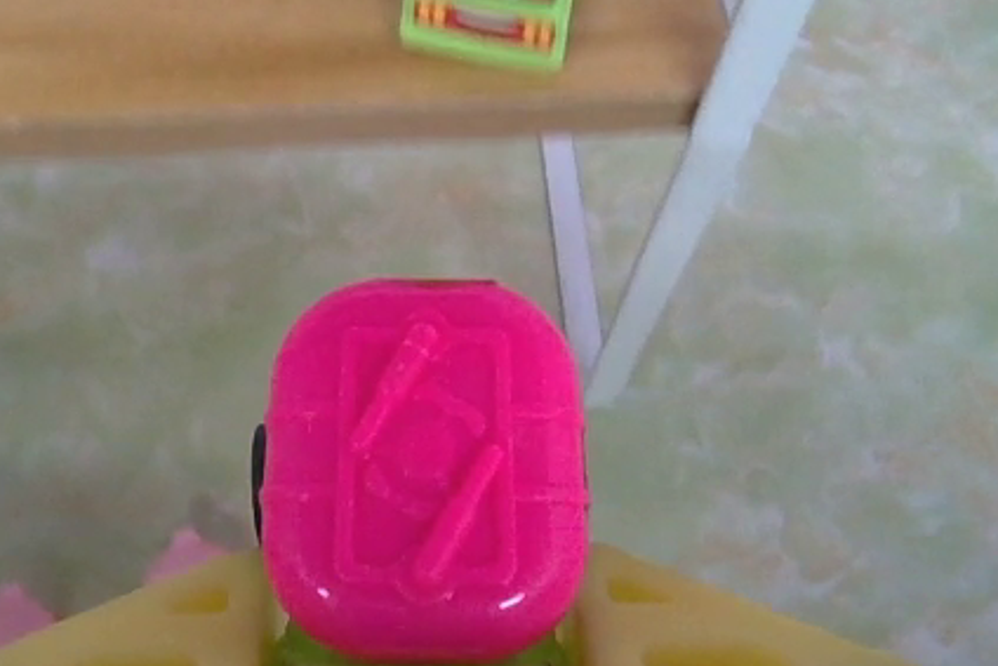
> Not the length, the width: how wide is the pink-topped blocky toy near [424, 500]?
about 0.9 inches
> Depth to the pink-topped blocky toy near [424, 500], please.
about 2.6 inches
